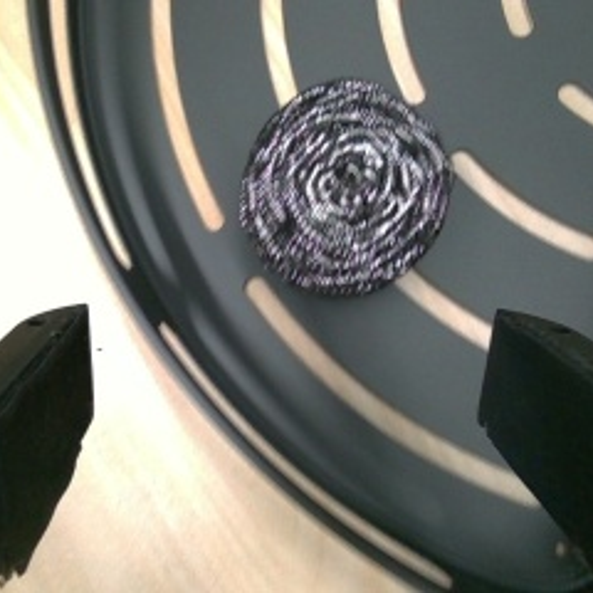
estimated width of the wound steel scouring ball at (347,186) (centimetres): 5.7
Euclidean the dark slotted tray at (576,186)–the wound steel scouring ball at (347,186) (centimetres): 8.7
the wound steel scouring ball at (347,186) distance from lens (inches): 5.7
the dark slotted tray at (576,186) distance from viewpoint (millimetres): 174
